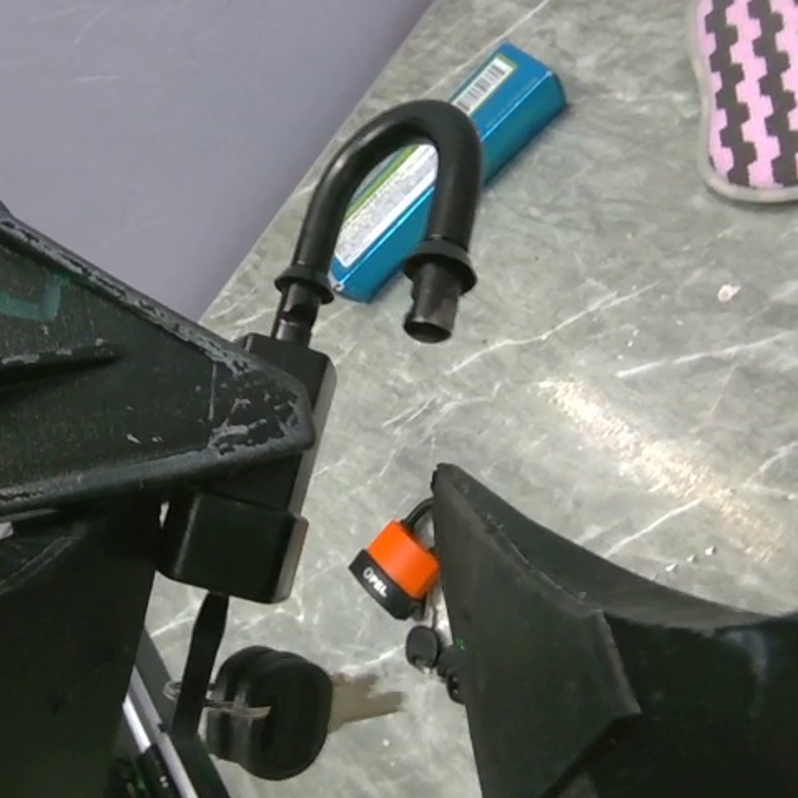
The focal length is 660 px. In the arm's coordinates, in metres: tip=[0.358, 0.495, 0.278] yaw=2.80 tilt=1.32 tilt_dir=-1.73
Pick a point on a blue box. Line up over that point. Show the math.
Blue box: pixel (512, 95)
Where the gripper would land: (296, 476)
Error right in the picture ≈ 0.008 m
Error up in the picture ≈ 0.291 m
Picture right, in the arm's axes = (cos(yaw), sin(yaw)) = (cos(2.80), sin(2.80)) = (-0.942, 0.335)
Picture up, in the arm's axes = (-sin(yaw), cos(yaw)) = (-0.335, -0.942)
Move = error right × picture right + error up × picture up = 0.008 × (-0.942, 0.335) + 0.291 × (-0.335, -0.942) = (-0.105, -0.271) m
Target = tip + move = (0.358, 0.495) + (-0.105, -0.271) = (0.253, 0.224) m
Length of the move = √((-0.105)² + (-0.271)²) = 0.291 m
Lined up already (within 0.02 m)? 0.291 ≥ 0.02, so no
